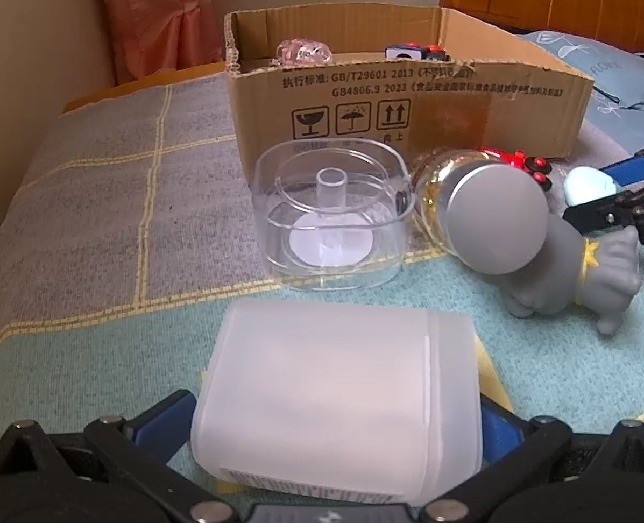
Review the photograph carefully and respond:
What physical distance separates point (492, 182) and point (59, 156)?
32.6 centimetres

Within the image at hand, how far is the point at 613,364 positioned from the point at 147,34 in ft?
3.036

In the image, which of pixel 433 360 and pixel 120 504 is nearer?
pixel 120 504

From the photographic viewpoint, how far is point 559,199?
0.242 metres

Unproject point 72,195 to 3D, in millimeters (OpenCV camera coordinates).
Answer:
(-174, -50, 240)

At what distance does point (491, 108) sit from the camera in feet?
0.736

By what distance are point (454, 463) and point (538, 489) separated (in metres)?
0.041

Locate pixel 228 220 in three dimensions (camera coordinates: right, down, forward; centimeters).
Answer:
(-5.2, -2.3, 22.0)

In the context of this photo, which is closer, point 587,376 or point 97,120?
point 587,376

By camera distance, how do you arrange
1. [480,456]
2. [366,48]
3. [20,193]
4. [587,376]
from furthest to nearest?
1. [366,48]
2. [20,193]
3. [587,376]
4. [480,456]

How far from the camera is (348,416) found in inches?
4.08

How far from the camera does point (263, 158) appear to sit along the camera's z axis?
0.649 feet

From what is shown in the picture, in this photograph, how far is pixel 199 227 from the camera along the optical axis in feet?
0.709

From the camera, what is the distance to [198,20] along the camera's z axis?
72.9 cm

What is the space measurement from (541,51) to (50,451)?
380 millimetres

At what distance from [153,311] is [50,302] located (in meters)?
0.064

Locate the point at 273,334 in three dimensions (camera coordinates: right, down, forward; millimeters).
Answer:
(-15, 22, 120)

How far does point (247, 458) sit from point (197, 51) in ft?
2.877

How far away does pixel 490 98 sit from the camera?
8.62 inches

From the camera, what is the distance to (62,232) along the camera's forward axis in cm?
21.4

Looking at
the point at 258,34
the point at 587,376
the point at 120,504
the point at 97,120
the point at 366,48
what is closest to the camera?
the point at 120,504

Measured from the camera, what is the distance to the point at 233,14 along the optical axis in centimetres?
34.4

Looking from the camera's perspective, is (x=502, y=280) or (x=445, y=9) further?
(x=445, y=9)
